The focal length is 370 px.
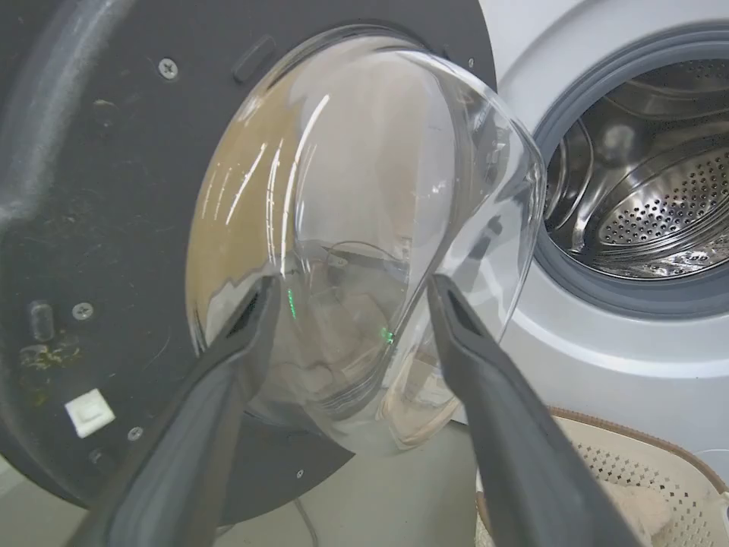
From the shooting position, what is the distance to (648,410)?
0.533 m

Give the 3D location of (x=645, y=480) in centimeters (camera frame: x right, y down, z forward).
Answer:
(41.2, 30.5, 53.8)

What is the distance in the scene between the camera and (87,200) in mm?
153

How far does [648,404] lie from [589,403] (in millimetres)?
77

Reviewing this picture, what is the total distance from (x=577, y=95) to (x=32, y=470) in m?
0.562

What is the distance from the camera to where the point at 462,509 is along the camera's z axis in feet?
1.964

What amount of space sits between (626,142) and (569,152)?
104 millimetres

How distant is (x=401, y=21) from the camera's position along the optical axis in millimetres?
250

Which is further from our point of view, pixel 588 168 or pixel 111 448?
pixel 588 168

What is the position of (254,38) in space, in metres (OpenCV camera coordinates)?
(-0.055, -0.118, 0.182)

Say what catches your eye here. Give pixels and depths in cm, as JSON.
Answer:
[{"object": "washing machine door", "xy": [53, 213], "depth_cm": 14.6}]

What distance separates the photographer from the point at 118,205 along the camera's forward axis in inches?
6.38

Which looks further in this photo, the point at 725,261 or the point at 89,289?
the point at 725,261

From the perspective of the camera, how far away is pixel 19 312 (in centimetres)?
14.8

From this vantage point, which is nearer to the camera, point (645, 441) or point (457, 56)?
point (457, 56)

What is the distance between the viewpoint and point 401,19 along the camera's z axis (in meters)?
0.250

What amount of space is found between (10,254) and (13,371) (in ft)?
0.170

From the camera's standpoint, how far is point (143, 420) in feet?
0.667
